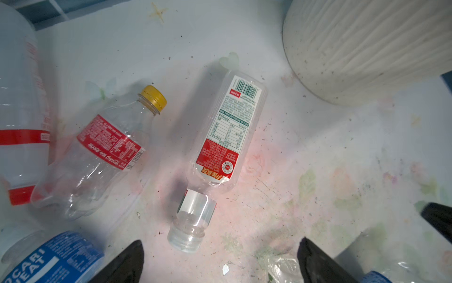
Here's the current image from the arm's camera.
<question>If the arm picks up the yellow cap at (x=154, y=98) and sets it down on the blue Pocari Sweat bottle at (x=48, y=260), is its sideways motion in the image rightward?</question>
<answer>no</answer>
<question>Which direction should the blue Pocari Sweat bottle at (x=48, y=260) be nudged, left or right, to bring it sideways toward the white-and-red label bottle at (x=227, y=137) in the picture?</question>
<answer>right</answer>
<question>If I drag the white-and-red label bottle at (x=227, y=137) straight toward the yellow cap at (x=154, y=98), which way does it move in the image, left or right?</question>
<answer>left</answer>
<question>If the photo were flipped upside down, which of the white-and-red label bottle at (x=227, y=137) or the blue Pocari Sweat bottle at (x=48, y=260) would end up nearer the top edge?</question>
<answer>the blue Pocari Sweat bottle</answer>
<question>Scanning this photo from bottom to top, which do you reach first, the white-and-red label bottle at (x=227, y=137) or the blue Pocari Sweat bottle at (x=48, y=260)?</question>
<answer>the blue Pocari Sweat bottle</answer>
